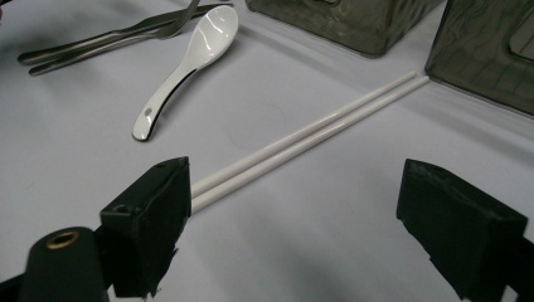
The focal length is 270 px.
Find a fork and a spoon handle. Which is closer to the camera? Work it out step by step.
Fork: at (168, 32), depth: about 26.8 cm
Spoon handle: at (149, 115), depth: about 19.1 cm
Comparison: 19.1 < 26.8
Closer: spoon handle
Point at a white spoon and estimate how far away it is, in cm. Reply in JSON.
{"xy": [215, 29], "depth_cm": 22.9}
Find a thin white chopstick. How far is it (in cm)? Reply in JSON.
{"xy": [333, 128], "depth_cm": 16.7}
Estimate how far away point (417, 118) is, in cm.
16.1
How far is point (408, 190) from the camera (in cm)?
8.8
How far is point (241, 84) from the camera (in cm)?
20.7
